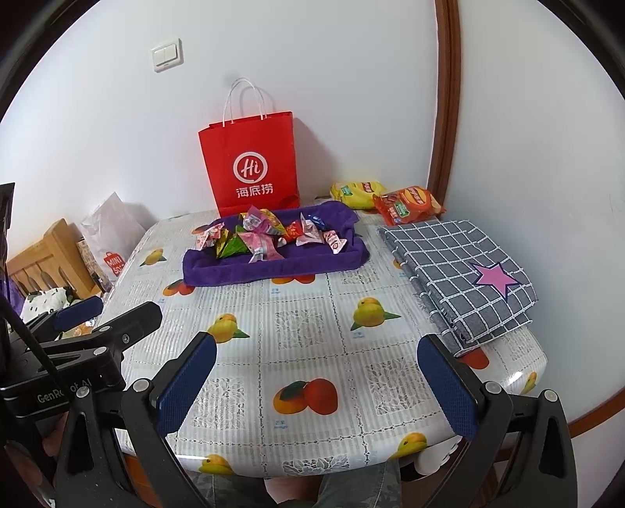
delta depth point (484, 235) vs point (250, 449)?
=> 27.0 centimeters
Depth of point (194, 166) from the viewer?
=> 61.1 centimeters
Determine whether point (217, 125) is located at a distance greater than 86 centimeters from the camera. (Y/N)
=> N
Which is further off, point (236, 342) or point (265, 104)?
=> point (265, 104)
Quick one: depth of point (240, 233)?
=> 48.1 centimeters
